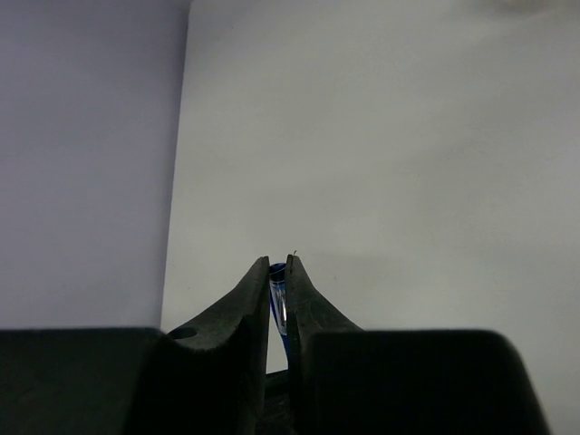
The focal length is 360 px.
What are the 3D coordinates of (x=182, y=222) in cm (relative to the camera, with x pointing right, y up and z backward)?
(-19.3, -0.4, -63.2)

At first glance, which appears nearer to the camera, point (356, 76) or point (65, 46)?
point (356, 76)

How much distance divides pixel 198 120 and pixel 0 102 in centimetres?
29.4

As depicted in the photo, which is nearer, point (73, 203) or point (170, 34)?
point (73, 203)

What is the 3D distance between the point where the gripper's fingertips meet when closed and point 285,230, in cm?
26.0

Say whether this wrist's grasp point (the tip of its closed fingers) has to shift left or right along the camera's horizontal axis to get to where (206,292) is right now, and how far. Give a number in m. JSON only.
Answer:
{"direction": "left", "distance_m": 0.125}

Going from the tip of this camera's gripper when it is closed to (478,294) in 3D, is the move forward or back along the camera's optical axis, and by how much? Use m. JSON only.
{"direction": "forward", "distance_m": 0.093}

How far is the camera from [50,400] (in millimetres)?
30

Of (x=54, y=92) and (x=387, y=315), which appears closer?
(x=387, y=315)

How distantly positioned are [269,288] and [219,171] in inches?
17.80

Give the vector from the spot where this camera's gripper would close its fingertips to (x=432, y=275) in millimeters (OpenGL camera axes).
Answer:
(111, -23, -120)

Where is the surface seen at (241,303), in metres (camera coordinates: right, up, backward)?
(-0.013, -0.022, -0.096)

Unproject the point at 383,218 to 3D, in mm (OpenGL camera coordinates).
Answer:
(79, 1, -307)

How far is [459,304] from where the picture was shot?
0.827 ft

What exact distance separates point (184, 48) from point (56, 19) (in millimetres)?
221

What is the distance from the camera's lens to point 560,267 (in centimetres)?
20.8

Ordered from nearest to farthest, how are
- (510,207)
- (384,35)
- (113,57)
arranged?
(510,207)
(384,35)
(113,57)

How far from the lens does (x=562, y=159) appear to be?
0.694 feet

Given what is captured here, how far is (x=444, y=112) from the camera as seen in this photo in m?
0.272

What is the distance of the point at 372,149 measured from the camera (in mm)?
322

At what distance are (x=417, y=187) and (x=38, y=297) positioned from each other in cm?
59.6

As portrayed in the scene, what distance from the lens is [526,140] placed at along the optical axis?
227mm

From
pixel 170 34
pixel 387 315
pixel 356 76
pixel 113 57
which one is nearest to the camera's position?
pixel 387 315

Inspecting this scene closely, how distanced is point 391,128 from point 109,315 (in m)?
0.577

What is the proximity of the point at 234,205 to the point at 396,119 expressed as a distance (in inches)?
10.47

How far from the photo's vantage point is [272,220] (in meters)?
0.429

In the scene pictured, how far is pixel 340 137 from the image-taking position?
13.93 inches
